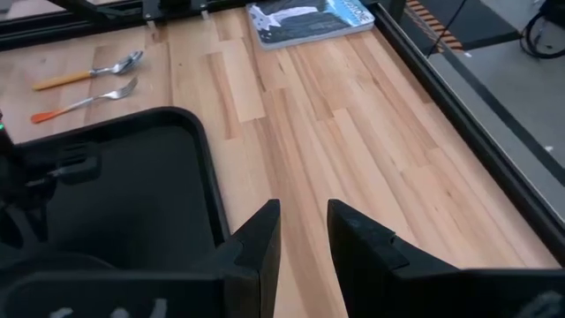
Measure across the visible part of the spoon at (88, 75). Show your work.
Physical span ≈ 15.8 cm
Edge pixels: (49, 88), (140, 58)
Span in the image = √((140 − 49)² + (88 − 58)²) = 96 px
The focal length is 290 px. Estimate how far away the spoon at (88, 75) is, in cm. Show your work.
Distance = focal length × physical span ÷ span in the image = 290 × 15.8 ÷ 96 = 47.7 cm
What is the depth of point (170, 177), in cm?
37.3
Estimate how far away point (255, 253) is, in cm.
6.4
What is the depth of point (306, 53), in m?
0.504
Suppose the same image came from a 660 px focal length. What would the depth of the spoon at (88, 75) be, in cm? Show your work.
Distance = focal length × physical span ÷ span in the image = 660 × 15.8 ÷ 96 = 108.6 cm
